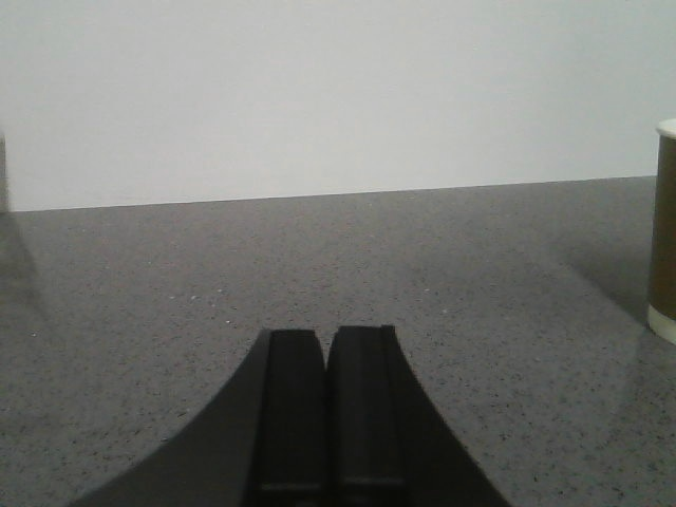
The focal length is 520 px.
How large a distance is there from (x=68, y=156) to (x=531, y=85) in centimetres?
57.6

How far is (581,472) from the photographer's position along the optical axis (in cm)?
24.2

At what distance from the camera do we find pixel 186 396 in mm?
309

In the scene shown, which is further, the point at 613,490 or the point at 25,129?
the point at 25,129

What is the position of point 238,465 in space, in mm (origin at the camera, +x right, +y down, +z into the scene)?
(-11, 30, 68)

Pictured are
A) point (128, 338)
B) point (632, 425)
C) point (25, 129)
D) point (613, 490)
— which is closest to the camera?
point (613, 490)

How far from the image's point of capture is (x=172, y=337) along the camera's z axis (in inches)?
14.64

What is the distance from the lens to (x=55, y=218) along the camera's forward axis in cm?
62.6

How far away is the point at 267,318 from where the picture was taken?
1.282ft

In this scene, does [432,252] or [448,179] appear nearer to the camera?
[432,252]

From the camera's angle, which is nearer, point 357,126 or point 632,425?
point 632,425

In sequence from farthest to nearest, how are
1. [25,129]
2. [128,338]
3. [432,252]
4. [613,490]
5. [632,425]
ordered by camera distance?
[25,129]
[432,252]
[128,338]
[632,425]
[613,490]

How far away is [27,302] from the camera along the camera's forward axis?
418 millimetres

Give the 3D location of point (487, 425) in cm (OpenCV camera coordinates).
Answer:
(8.3, 10.0, 27.3)

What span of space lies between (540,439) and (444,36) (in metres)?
0.50

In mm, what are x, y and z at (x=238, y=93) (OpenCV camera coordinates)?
(-107, -168, 636)

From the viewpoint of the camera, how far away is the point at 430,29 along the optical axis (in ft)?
2.04

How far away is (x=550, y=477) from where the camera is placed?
9.42 inches

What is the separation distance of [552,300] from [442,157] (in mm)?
317

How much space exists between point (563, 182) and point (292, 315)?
455 millimetres

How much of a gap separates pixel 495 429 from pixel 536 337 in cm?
10.0

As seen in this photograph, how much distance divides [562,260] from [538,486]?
26.6 cm

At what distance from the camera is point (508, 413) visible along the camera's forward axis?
280 millimetres
